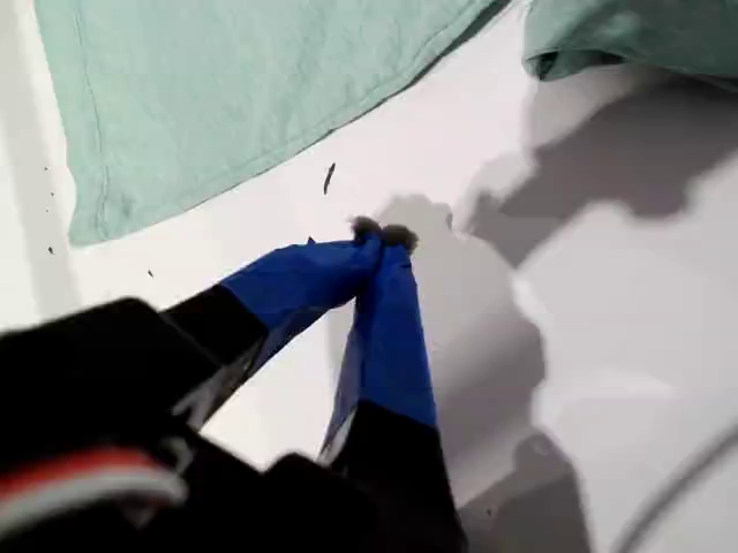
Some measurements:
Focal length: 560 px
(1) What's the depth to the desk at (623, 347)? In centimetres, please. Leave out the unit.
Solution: 17.7
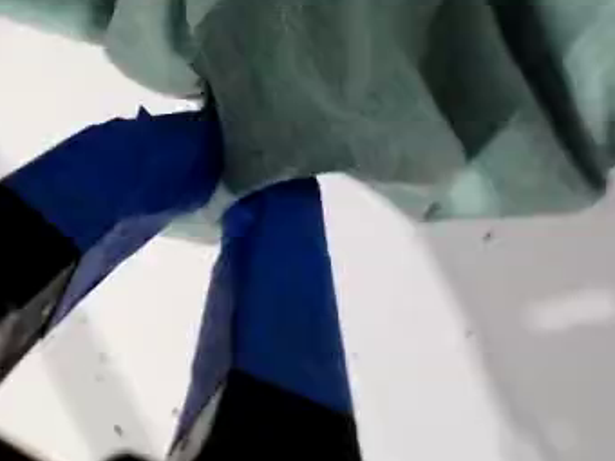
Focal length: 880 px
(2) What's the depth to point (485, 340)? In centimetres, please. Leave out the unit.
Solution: 22.8
